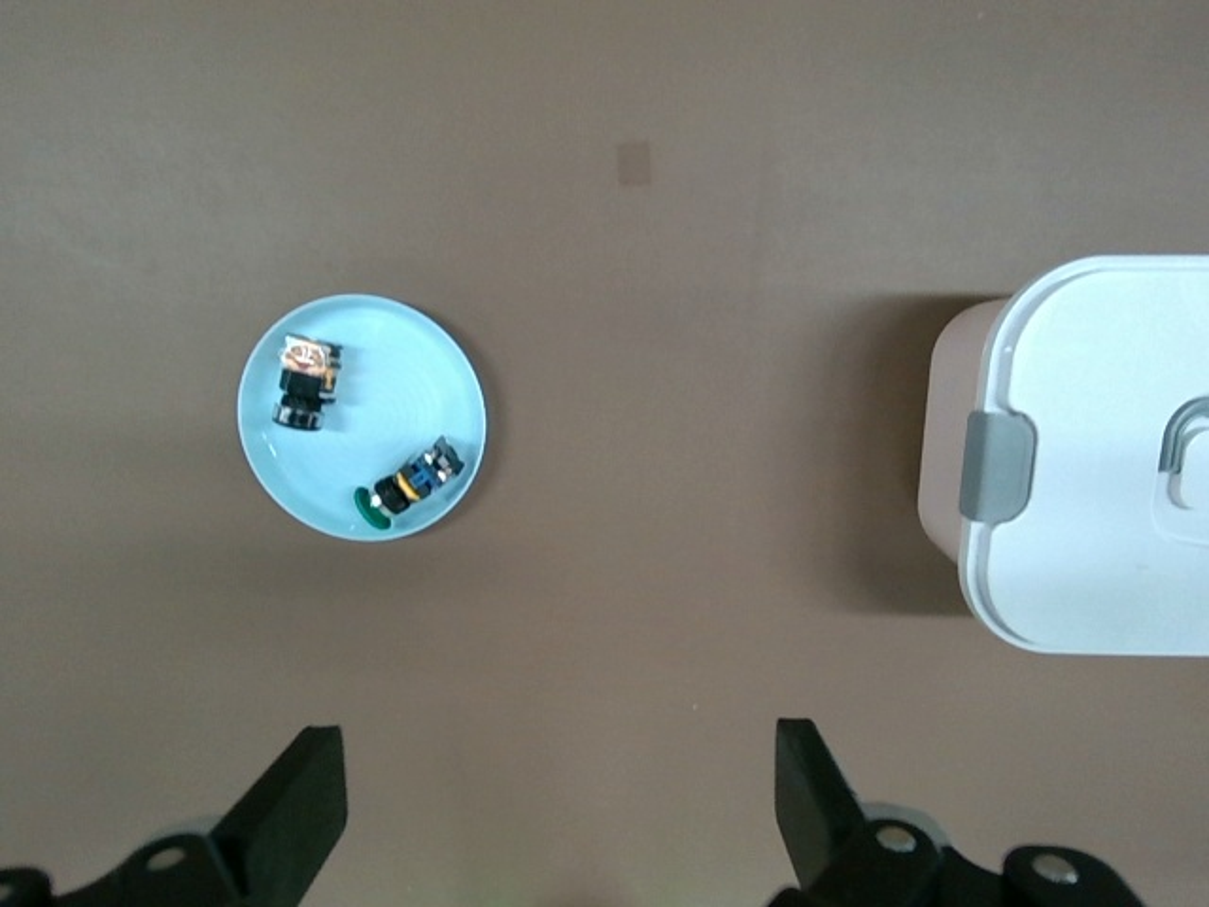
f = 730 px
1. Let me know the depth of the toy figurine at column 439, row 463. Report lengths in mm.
536 mm
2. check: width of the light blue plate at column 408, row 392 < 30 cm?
yes
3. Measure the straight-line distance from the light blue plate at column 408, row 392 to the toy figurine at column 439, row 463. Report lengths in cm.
6.5 cm
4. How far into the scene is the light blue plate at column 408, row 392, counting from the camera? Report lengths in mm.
558 mm
